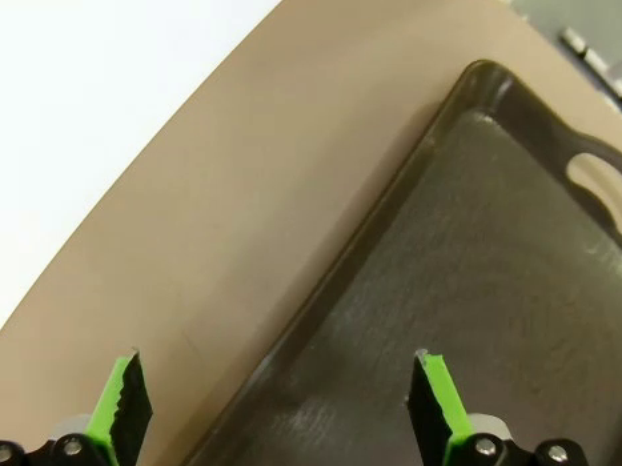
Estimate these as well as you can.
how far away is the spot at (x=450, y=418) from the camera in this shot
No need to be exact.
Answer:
The depth is 10 cm.
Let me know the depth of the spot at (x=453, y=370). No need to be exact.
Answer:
27 cm.
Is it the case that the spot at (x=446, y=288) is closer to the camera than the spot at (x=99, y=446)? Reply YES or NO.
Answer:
NO.
